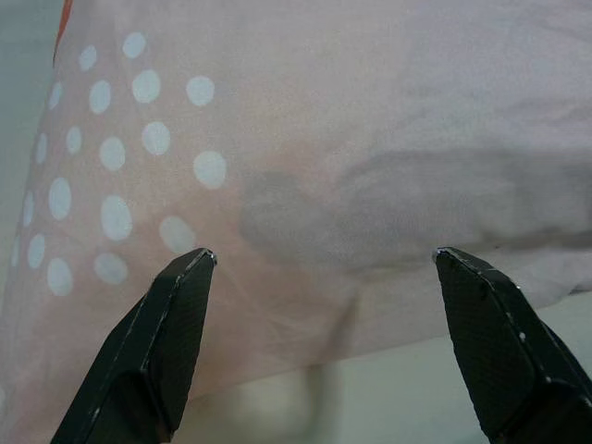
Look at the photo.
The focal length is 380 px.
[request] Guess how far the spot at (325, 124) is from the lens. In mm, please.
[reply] 133
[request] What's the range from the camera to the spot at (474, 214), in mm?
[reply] 145
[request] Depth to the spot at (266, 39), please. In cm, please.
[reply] 14.1
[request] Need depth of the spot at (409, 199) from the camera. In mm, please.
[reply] 137
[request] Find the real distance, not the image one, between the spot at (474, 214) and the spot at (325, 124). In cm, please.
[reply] 6.8
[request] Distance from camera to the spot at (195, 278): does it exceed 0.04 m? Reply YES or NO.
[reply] YES.
